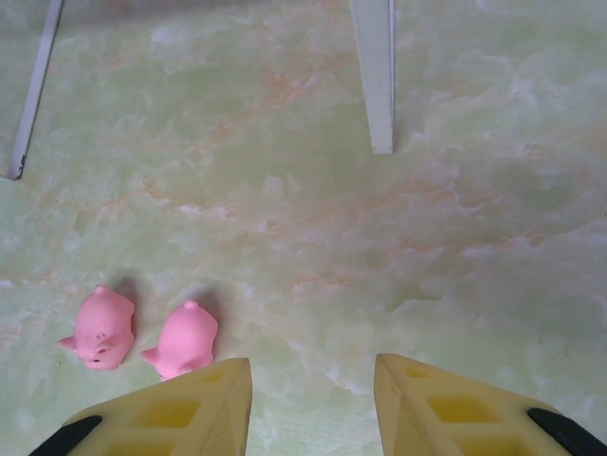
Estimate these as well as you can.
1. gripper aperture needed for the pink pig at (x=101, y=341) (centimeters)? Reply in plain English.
Best guess: 3.6 centimetres.
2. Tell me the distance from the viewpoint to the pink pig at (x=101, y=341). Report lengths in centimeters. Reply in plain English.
About 20.9 centimetres from the camera.
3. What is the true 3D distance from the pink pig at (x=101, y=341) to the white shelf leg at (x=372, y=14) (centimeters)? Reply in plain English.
Roughly 21.3 centimetres in a straight line.
